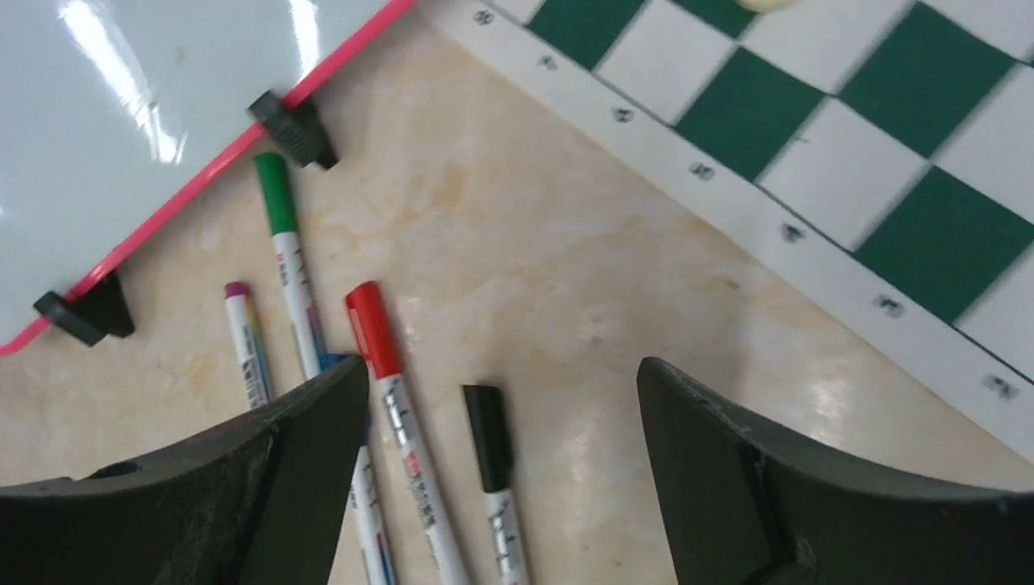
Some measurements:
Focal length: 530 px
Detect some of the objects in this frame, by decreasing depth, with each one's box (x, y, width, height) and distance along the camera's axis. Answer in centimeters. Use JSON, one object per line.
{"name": "purple marker", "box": [224, 282, 48, 126], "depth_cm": 24.7}
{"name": "green marker", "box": [254, 152, 72, 228], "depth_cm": 24.2}
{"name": "red marker", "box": [344, 282, 125, 303], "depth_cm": 21.9}
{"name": "whiteboard with pink frame", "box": [0, 0, 415, 356], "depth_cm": 21.6}
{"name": "black marker", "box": [463, 385, 66, 200], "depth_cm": 20.2}
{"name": "green white chessboard", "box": [423, 0, 611, 461], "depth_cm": 16.9}

